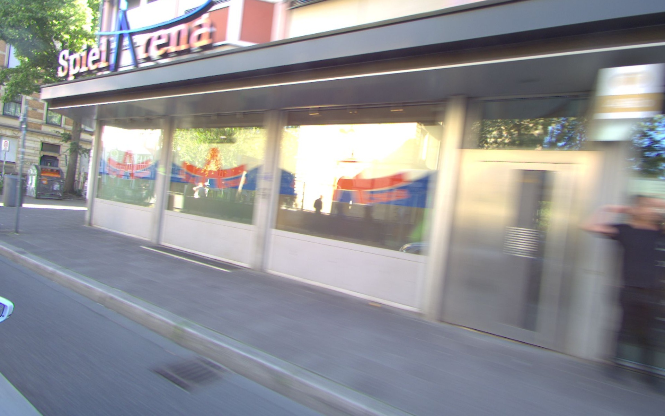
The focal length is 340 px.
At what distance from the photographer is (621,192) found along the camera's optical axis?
3.79 m

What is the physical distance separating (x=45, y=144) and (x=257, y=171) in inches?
1365

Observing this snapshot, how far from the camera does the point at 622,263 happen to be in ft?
11.4

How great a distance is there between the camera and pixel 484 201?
4.50m

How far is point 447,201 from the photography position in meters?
4.57

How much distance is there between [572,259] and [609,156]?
118 centimetres

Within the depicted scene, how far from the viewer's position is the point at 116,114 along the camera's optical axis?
865 centimetres

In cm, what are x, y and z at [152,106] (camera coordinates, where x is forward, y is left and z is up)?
(733, 390, 227)

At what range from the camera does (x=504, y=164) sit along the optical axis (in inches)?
171

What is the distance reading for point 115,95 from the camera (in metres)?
7.48

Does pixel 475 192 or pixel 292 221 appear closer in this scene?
pixel 475 192

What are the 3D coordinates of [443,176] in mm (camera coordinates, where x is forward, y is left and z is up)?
(4738, -1519, 549)

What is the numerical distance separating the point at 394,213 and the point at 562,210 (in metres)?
2.10

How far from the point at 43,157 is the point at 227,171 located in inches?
1328

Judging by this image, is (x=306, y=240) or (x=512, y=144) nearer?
(x=512, y=144)

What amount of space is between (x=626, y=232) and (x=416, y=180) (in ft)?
8.09

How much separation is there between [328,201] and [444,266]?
2159 millimetres

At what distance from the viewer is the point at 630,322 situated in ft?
11.2

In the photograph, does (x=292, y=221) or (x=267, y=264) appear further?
(x=292, y=221)

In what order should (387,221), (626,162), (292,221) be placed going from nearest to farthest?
(626,162), (387,221), (292,221)

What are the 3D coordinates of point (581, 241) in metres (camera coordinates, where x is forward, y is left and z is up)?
(3.93, -2.84, -0.27)

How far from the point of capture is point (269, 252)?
20.9ft

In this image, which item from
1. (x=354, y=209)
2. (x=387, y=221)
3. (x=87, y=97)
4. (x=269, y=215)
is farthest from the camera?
(x=87, y=97)
